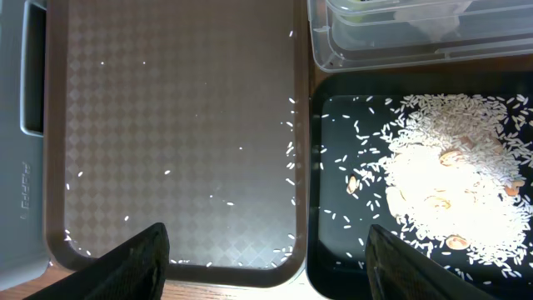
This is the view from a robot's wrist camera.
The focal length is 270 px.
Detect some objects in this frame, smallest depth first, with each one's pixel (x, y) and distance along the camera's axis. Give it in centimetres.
- brown nut: [512, 191], 22.7 cm
- brown nut: [499, 149], 22.9 cm
- brown nut: [466, 142], 23.3 cm
- brown nut: [448, 158], 23.5 cm
- brown nut: [455, 242], 23.5 cm
- brown nut: [432, 201], 23.8 cm
- brown nut: [352, 186], 25.3 cm
- clear plastic container: [347, 35], 25.5 cm
- black tray: [337, 219], 25.5 cm
- brown baking tray: [191, 117], 28.7 cm

